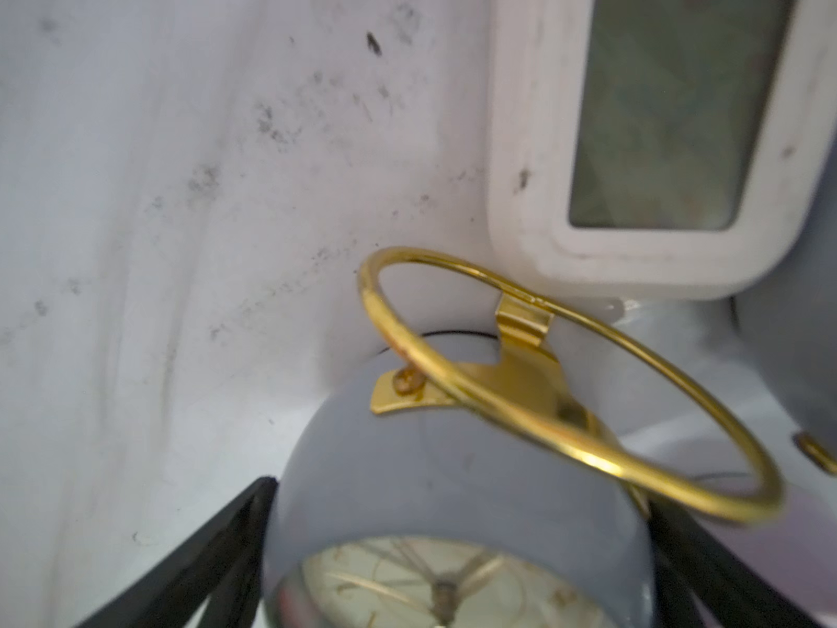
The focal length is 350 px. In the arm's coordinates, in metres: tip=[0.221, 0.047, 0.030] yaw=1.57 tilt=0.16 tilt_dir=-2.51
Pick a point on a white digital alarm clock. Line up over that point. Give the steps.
White digital alarm clock: pixel (667, 110)
Where the gripper would land: (457, 438)
Gap right in the image ~ 0.034 m
Gap up in the image ~ 0.088 m
Image right, in the arm's axes = (cos(yaw), sin(yaw)) = (cos(1.57), sin(1.57)) = (0.001, 1.000)
Image up, in the arm's axes = (-sin(yaw), cos(yaw)) = (-1.000, 0.001)
Move = gap right * image right + gap up * image up = 0.034 * (0.001, 1.000) + 0.088 * (-1.000, 0.001) = (-0.088, 0.034) m
Target = tip + move = (0.221, 0.047) + (-0.088, 0.034) = (0.133, 0.081) m
Distance to move = sqrt((-0.088)**2 + 0.034**2) = 0.094 m
Lined up before the move (within 0.02 m)? 0.094 >= 0.02, so no
